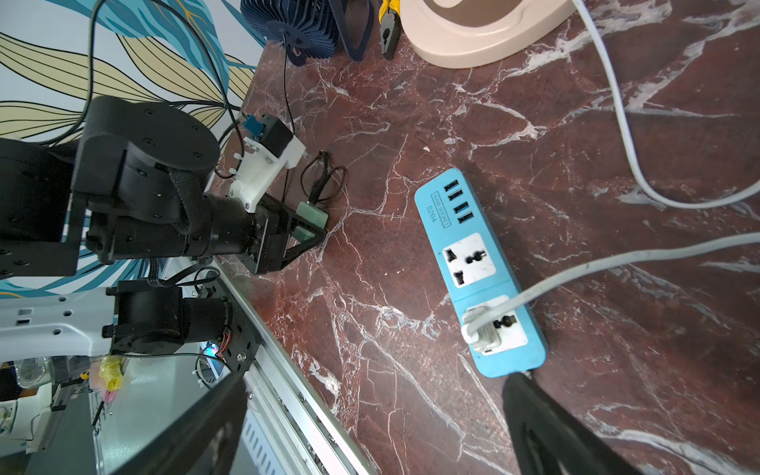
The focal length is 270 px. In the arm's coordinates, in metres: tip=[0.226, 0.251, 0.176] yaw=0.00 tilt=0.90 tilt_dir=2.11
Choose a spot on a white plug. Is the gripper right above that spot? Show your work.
White plug: at (481, 333)
Where the gripper would land: (470, 349)
Error right in the picture ≈ 0.009 m
Error up in the picture ≈ 0.011 m
Picture right, in the arm's axes = (cos(yaw), sin(yaw)) = (cos(0.00), sin(0.00)) = (1.000, 0.000)
Picture up, in the arm's axes = (-sin(yaw), cos(yaw)) = (0.000, 1.000)
Move = error right × picture right + error up × picture up = 0.009 × (1.000, 0.000) + 0.011 × (0.000, 1.000) = (0.009, 0.011) m
Goal = tip + move = (0.226, 0.251) + (0.009, 0.011) = (0.235, 0.262) m
Length of the move = √(0.009² + 0.011²) = 0.014 m
Lined up (within 0.02 m)? 0.014 < 0.02, so yes
